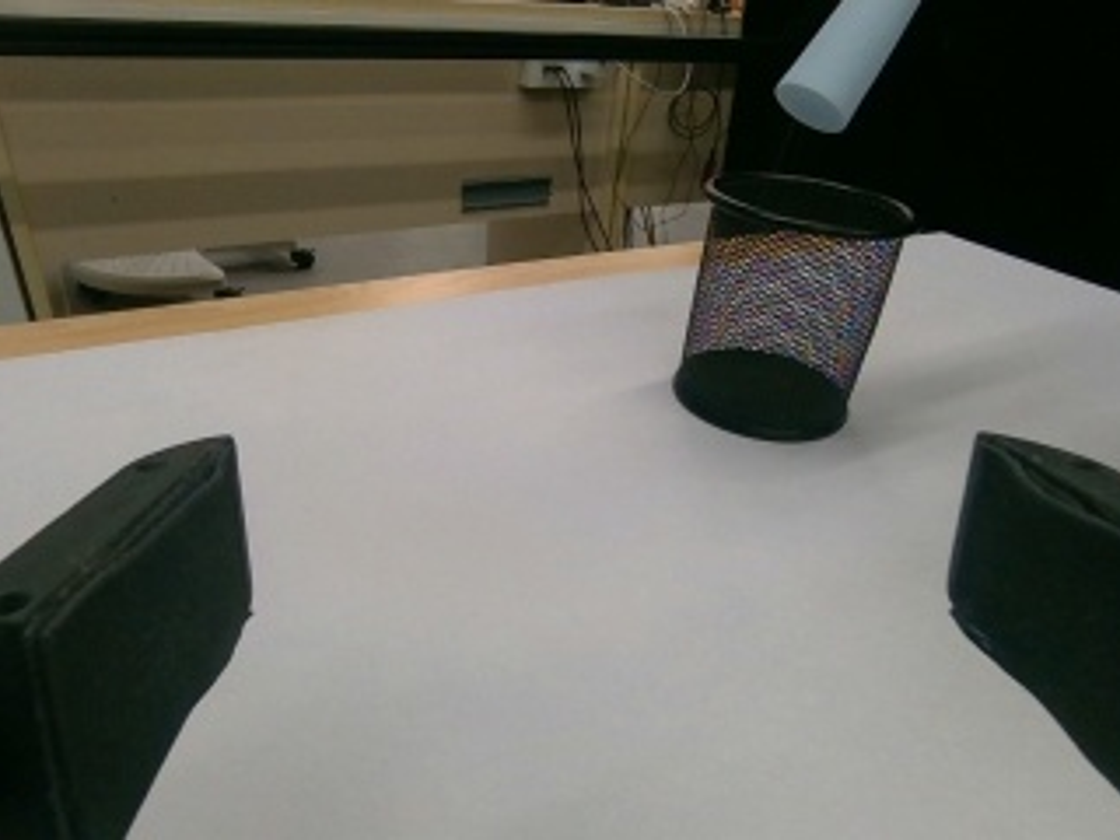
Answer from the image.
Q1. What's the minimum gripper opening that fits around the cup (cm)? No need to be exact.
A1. 8 centimetres

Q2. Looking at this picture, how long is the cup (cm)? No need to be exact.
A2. 12 centimetres

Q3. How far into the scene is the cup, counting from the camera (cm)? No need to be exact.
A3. 32 centimetres

